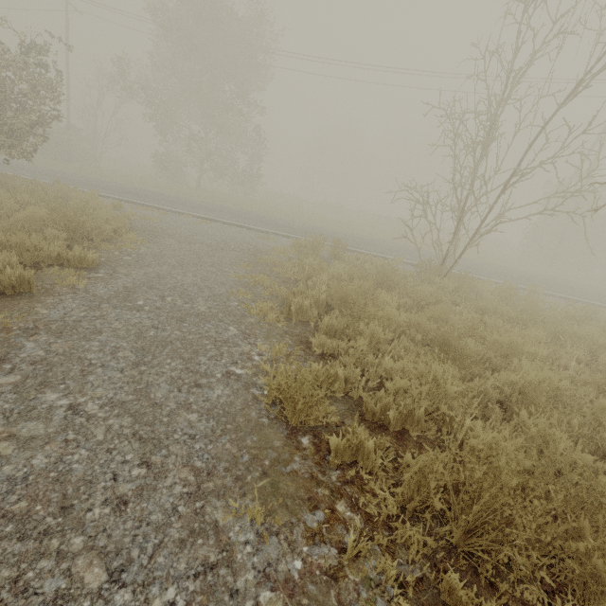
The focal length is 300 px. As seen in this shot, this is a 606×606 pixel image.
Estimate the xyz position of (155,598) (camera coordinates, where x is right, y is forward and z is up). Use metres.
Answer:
(-0.76, 1.56, -1.52)

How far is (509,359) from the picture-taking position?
4609 millimetres

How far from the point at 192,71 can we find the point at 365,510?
87.2 feet

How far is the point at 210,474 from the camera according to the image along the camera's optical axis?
2264 mm

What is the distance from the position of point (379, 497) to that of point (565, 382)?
109 inches

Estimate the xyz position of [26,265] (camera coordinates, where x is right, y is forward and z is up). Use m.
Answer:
(-4.78, 5.23, 0.65)

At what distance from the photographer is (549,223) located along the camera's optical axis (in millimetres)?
23469

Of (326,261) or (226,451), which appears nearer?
(226,451)

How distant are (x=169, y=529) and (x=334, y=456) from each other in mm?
1293

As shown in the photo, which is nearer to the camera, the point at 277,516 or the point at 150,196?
the point at 277,516

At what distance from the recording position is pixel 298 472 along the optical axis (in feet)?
7.99

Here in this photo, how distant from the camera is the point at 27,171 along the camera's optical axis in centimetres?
1486

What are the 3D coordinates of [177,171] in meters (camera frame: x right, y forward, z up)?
(-11.50, 27.77, 12.02)

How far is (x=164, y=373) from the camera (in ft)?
10.7

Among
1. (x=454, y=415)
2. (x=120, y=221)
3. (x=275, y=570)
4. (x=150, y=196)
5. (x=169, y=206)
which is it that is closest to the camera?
(x=275, y=570)

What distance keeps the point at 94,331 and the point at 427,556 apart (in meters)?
4.04

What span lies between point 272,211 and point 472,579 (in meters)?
22.2

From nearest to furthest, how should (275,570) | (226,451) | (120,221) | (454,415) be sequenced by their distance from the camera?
(275,570)
(226,451)
(454,415)
(120,221)

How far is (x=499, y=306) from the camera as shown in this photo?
6.91 m

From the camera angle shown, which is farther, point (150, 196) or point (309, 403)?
point (150, 196)

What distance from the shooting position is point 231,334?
4.36 metres
